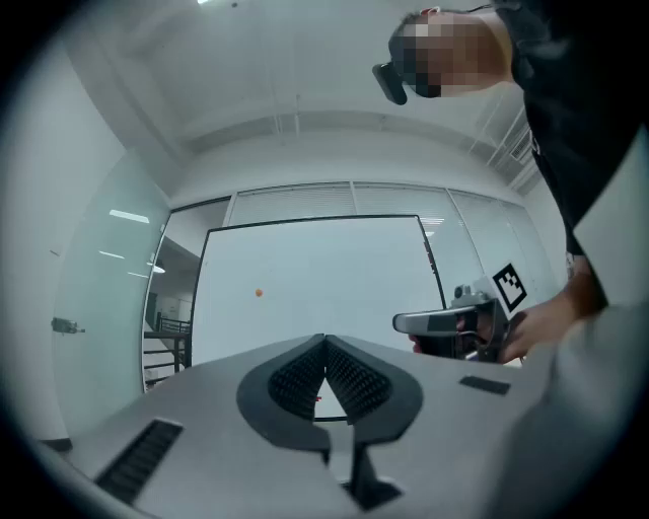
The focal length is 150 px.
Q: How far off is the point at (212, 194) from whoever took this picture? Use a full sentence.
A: The distance from the camera to the point at (212, 194) is 130.1 centimeters.
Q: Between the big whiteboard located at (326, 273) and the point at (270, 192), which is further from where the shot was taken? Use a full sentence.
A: Comparing how far the point at (270, 192) and the big whiteboard located at (326, 273) are from the camera, the farther is the point at (270, 192).
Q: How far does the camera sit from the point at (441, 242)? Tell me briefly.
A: The point at (441, 242) is at a depth of 110.3 centimeters.
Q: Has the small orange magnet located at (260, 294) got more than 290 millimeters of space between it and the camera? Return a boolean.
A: True
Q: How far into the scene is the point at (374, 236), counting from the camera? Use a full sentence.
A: Seen from the camera, the point at (374, 236) lies at a depth of 72.1 centimeters.
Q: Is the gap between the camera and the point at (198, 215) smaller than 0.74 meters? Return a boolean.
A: False
